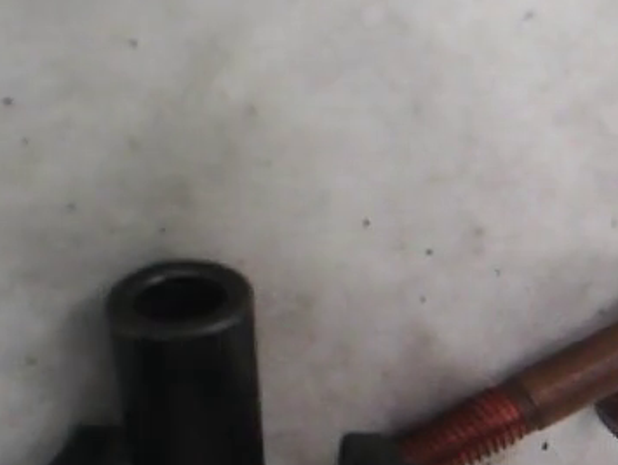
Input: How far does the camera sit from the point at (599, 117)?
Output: ~12.8cm.
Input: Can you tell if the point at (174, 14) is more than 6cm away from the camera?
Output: Yes.
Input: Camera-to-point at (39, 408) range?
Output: ~10.5cm.
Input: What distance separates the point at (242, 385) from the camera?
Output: ~10.1cm.
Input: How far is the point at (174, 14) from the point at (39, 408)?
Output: ~5.1cm.
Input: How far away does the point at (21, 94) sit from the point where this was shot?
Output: ~8.8cm.
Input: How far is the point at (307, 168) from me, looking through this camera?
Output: ~10.8cm.
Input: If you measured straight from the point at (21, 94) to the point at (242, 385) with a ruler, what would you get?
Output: ~4.2cm.
